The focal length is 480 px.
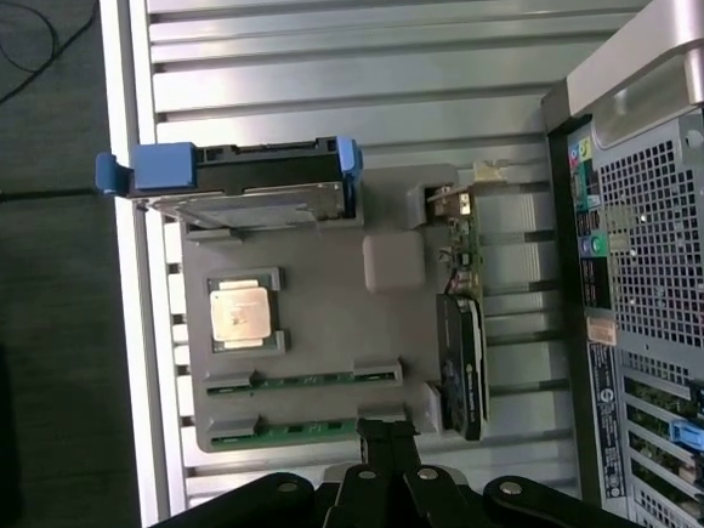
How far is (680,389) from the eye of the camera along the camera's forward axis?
26.1 centimetres

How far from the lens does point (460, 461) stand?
37.5 centimetres

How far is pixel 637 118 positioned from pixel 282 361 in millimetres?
289

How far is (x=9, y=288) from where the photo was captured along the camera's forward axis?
122.1 centimetres

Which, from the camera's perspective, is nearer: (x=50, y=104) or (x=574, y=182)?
(x=574, y=182)

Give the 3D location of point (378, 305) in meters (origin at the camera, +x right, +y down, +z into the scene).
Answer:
(0.020, 0.032, 0.368)

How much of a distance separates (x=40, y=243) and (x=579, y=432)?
1.311 m

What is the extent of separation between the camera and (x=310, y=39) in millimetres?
381

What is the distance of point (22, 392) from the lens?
1213 millimetres

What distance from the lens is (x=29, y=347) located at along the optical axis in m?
1.216

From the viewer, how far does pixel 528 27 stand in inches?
15.03

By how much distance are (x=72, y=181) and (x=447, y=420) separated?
1.236 m

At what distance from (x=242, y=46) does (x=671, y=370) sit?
1.235 ft

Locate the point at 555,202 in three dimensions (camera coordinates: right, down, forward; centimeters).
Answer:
(15.6, -4.8, 36.2)

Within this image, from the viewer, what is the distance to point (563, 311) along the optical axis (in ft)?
1.208

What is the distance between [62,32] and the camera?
125.2 centimetres

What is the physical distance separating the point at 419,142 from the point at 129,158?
229 millimetres

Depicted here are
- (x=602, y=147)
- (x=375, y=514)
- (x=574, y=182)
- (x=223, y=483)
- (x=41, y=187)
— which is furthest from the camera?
(x=41, y=187)

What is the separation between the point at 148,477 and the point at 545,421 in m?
0.314

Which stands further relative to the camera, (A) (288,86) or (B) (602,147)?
(A) (288,86)

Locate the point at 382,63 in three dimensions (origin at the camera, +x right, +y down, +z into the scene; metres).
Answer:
(0.025, -0.161, 0.381)

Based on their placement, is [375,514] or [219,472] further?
[219,472]

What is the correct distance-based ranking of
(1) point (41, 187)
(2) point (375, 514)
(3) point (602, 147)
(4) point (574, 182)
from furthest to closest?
(1) point (41, 187) > (4) point (574, 182) > (3) point (602, 147) > (2) point (375, 514)
